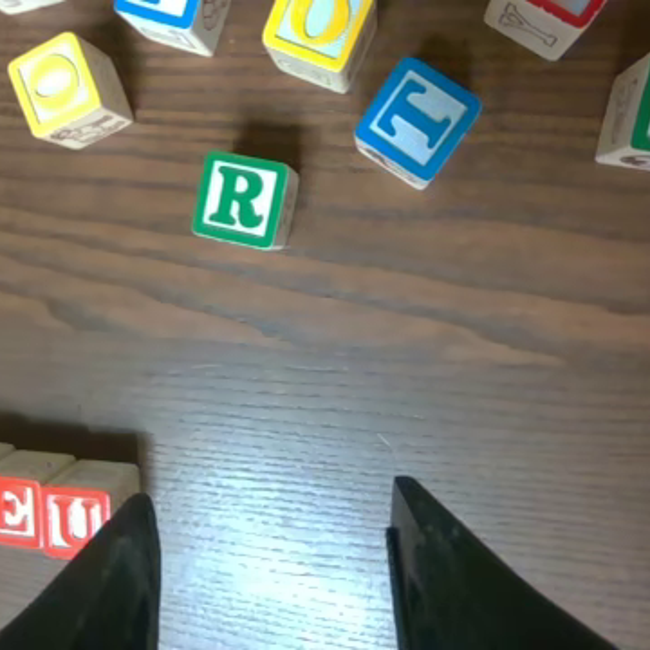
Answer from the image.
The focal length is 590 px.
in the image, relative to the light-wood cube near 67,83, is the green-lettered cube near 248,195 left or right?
Right
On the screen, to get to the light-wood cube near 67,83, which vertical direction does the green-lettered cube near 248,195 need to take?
Up
